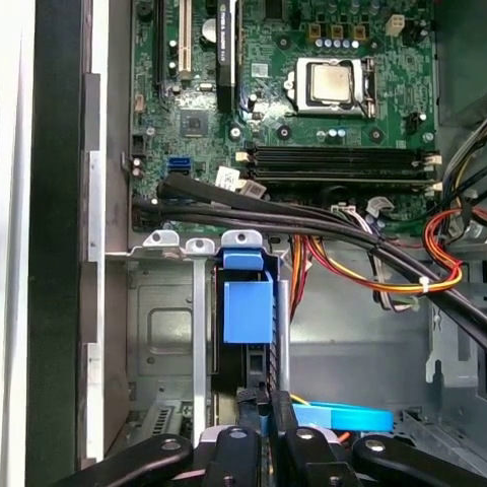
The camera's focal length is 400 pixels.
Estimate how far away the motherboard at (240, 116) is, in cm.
32.6
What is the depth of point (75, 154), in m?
0.15
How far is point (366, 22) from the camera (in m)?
0.33
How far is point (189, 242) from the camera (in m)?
0.17
